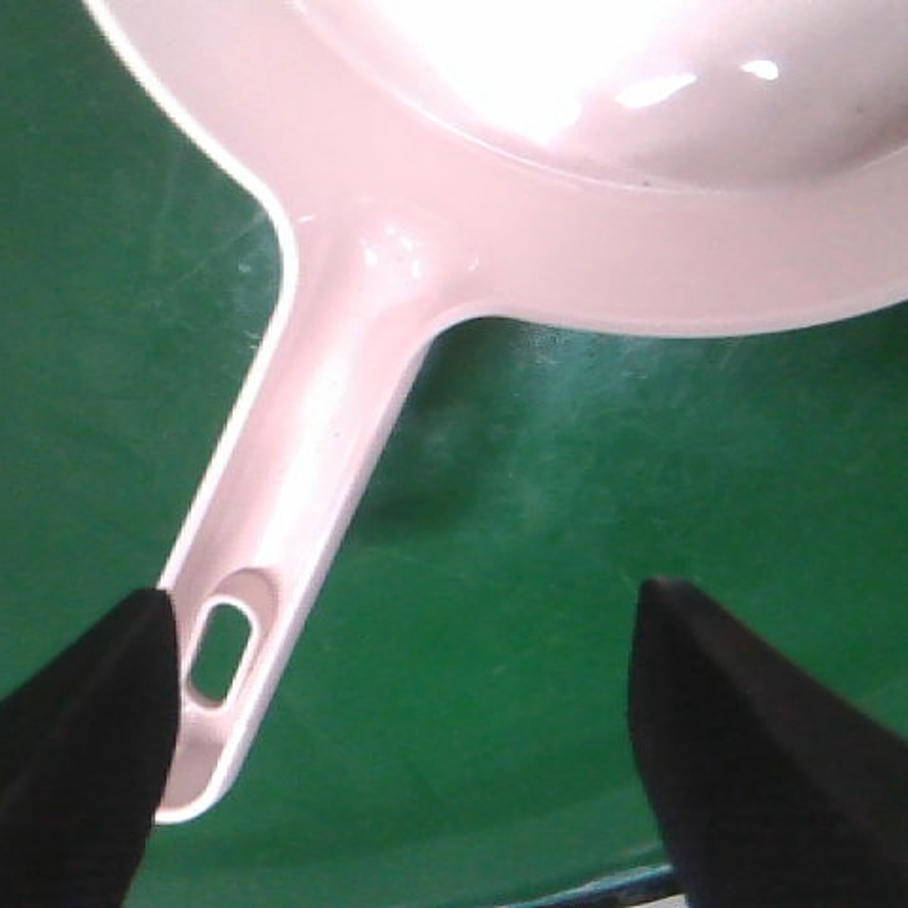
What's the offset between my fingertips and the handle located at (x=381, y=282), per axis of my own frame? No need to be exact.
4 mm left / 33 mm up / 61 mm forward
